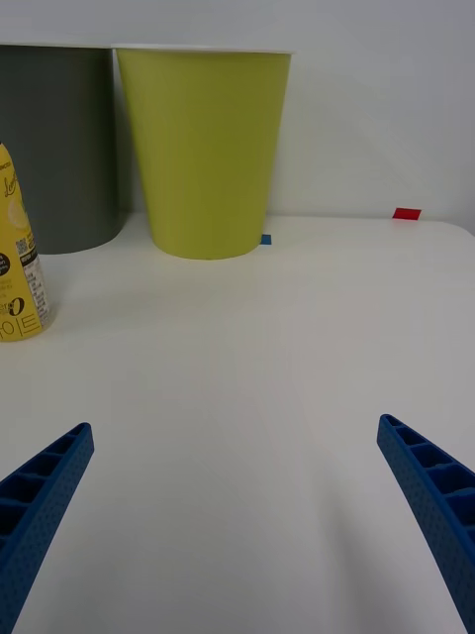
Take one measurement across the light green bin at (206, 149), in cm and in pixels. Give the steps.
Real size ≈ 22.2 cm
Edge pixels: (193, 257), (203, 51)
Size in pixels = √((203 - 193)² + (257 - 51)²) = 206 px
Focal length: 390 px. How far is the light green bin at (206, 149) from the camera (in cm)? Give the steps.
Depth = focal length · real size / size in pixels = 390 · 22.2 / 206 = 42.0 cm
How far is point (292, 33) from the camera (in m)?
0.512
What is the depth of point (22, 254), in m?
0.318
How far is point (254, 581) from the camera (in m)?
0.195
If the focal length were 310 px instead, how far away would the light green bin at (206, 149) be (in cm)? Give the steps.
Depth = focal length · real size / size in pixels = 310 · 22.2 / 206 = 33.4 cm
